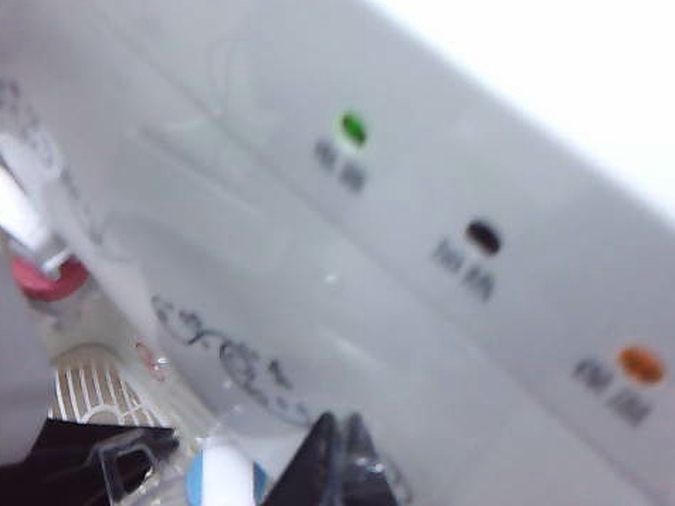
Q1. What lateral correction lines the TCP up with the green light? Answer in cm. Answer in JSON. Use signs: + is left.
A1. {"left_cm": -0.2}

Q2. how much further does the gripper need to advance to be level with the green light
Answer in cm. Answer in JSON.
A2. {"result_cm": 1.8}

Q3. In the robot's wrist image, does the tool tip move up or down to aim at the green light? Answer in JSON.
A3. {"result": "up"}

